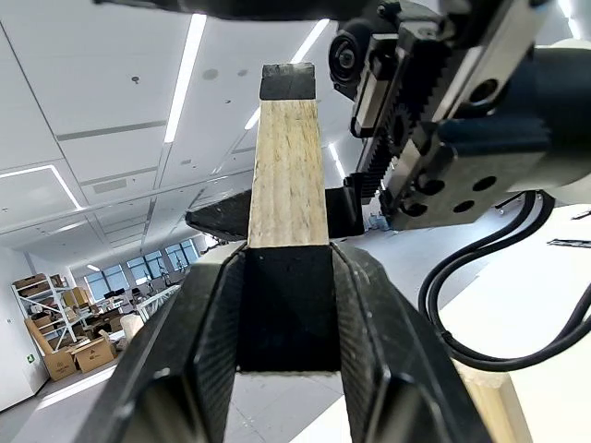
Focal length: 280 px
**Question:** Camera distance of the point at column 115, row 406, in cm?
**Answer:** 5.4 centimeters

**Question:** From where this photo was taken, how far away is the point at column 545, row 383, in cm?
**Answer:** 40.0 centimeters

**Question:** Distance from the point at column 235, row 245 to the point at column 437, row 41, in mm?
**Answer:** 96 millimeters

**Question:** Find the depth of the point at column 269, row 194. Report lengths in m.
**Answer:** 0.110 meters

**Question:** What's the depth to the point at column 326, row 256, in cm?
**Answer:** 9.7 centimeters

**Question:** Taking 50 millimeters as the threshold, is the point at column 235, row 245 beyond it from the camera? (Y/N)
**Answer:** Y

